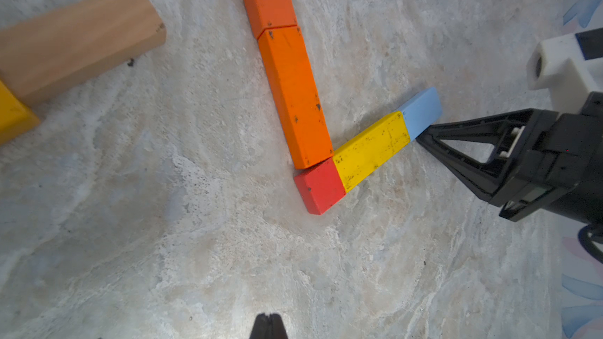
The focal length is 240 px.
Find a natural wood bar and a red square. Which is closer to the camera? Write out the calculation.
Natural wood bar: pixel (72, 44), depth ≈ 11.0 cm
Red square: pixel (320, 190), depth ≈ 17.2 cm
Comparison: 11.0 < 17.2
Closer: natural wood bar
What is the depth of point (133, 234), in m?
0.13
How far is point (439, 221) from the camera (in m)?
0.27
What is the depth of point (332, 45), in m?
0.20
